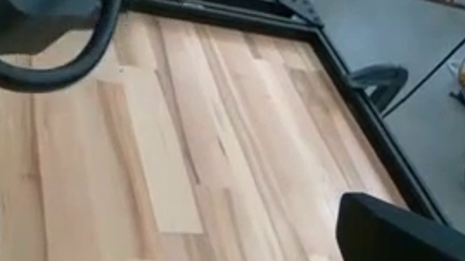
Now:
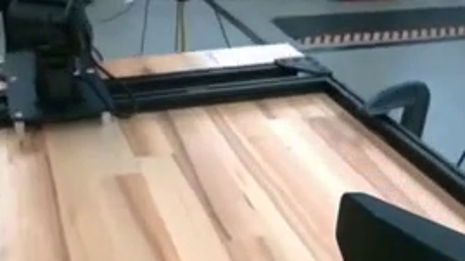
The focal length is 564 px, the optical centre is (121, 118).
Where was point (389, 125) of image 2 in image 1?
[361, 98]
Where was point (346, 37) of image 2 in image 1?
out of view
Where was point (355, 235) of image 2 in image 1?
on the gripper
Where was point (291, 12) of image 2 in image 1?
out of view
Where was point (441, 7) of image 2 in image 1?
out of view
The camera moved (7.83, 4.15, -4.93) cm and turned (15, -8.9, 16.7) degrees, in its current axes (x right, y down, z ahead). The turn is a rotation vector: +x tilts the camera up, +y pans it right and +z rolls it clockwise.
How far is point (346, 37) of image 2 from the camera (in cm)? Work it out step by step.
In image 1: out of view, so can't triangulate
Estimated depth ≈ 340.5 cm
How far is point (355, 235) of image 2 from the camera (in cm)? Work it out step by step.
In image 1: it moves with the camera, so can't triangulate
Estimated depth ≈ 10.2 cm
